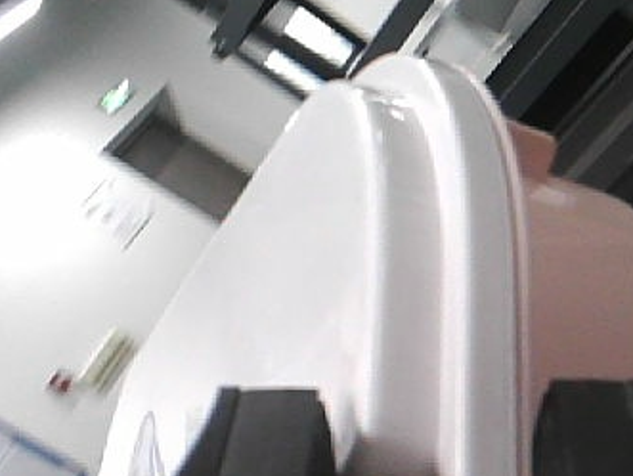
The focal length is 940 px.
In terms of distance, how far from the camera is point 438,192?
5.43 inches

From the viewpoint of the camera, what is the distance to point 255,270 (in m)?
0.217

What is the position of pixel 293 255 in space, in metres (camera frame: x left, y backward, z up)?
(0.004, -0.188, -0.003)

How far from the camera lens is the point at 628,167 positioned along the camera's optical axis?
101.2cm

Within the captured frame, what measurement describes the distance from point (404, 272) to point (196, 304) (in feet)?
0.492

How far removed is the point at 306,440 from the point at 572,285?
0.089 metres

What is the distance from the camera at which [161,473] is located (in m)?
0.226

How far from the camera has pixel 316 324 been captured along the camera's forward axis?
6.12 inches

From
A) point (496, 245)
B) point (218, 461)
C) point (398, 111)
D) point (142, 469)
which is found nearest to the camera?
point (218, 461)

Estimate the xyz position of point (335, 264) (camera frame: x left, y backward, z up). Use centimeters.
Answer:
(-0.3, -15.4, -0.4)

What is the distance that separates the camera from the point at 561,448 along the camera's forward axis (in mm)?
94

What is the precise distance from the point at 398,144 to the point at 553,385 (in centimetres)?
5.8

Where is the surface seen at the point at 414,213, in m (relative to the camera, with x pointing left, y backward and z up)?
(-0.014, -0.136, 0.004)

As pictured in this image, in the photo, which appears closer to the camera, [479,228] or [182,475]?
[182,475]

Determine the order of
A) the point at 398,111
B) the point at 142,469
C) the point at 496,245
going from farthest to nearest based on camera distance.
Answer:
the point at 142,469
the point at 398,111
the point at 496,245

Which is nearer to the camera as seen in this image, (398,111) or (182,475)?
(182,475)

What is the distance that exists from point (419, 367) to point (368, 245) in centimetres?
2.5

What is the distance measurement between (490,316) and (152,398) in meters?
0.168

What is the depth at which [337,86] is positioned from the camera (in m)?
0.186

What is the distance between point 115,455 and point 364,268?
168 millimetres

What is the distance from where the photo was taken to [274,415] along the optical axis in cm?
10.2

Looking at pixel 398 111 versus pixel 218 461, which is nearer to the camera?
pixel 218 461

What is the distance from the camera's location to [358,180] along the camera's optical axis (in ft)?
0.505
